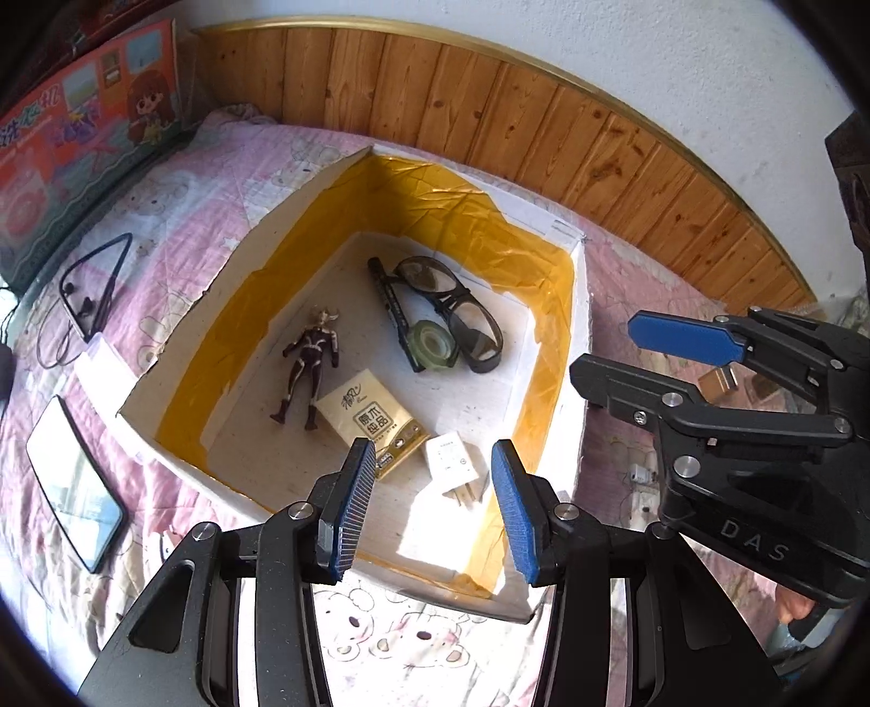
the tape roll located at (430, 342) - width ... 4.8 centimetres
